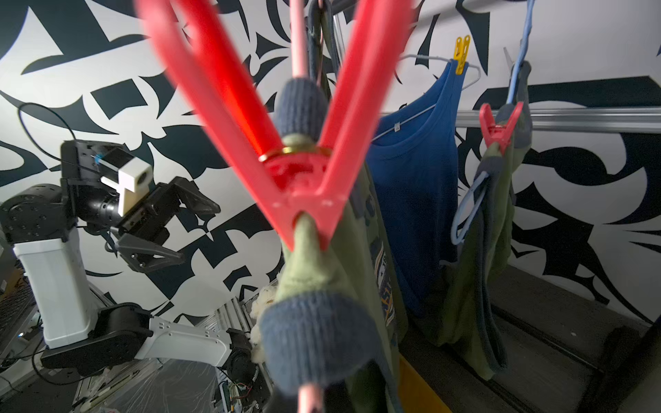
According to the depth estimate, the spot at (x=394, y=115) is forty-two centimetres from the camera.
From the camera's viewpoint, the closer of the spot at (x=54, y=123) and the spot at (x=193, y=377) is the spot at (x=54, y=123).
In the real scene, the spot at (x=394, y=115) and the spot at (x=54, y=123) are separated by seventy-six centimetres, point to point.
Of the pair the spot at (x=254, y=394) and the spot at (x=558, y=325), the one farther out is the spot at (x=558, y=325).
